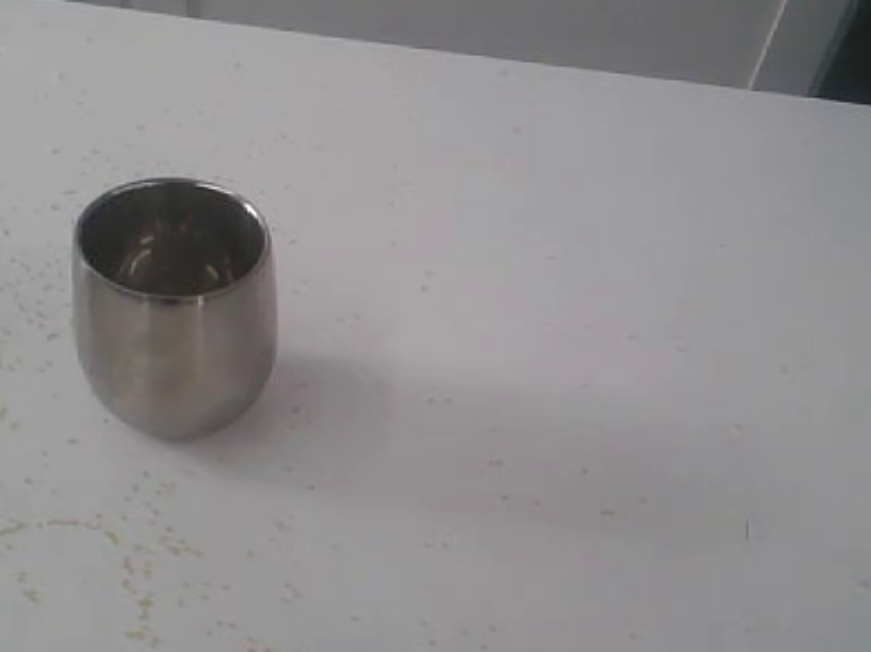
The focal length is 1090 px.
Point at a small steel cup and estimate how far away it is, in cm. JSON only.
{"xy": [172, 257], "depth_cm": 41.6}
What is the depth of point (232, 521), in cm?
39.8
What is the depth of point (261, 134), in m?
0.559
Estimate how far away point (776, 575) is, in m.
0.396
